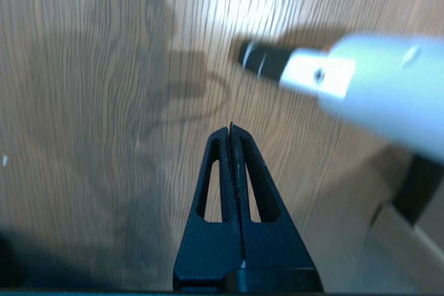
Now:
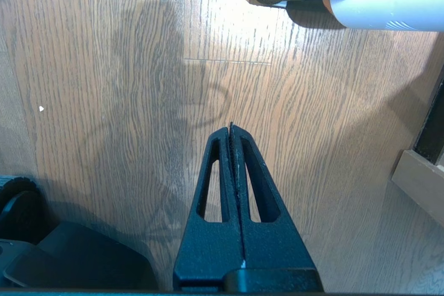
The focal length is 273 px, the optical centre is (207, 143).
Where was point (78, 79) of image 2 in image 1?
[46, 131]
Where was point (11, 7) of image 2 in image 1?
out of view
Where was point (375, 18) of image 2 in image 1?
[362, 123]
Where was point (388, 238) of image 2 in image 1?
[363, 281]
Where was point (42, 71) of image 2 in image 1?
[5, 122]
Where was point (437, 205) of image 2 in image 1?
[412, 271]
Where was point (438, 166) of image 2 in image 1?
[415, 229]
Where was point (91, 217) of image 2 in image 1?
[63, 263]
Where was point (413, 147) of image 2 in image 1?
[392, 202]
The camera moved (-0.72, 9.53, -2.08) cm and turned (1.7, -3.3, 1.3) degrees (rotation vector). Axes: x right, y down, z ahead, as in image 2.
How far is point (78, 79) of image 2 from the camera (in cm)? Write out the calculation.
Same point in image 1: (46, 131)
Lens distortion: small
Corrected for the turn = (46, 131) rotated by (-1.7, 3.3, -1.3) degrees = (66, 143)
Shift in y = 143 - 79 = 64 px
Pixels from centre = 143 - 143 = 0 px
Depth = (focal length * move down - pixels from centre * move ahead) / shift = (273 * 9.53 - 0 * (-2.08)) / 64 = (2601.69 - 0) / 64 = 2601.69 / 64 = 40.7 cm
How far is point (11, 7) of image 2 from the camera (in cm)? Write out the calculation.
Same point in image 1: out of view, so can't triangulate
Depth by eye ~ 36.7 cm
